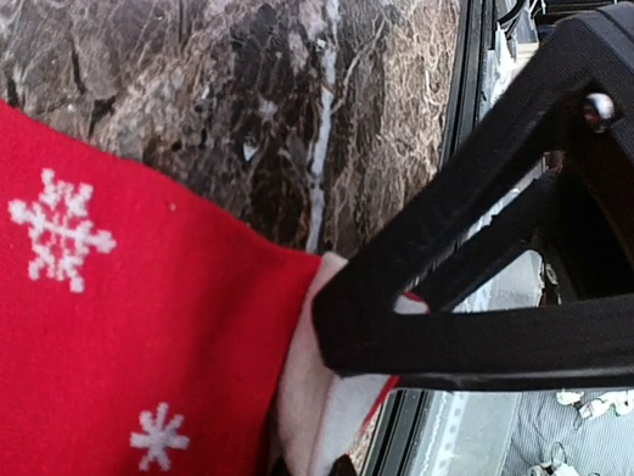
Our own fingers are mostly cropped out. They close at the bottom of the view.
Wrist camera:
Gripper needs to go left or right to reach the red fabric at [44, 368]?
left
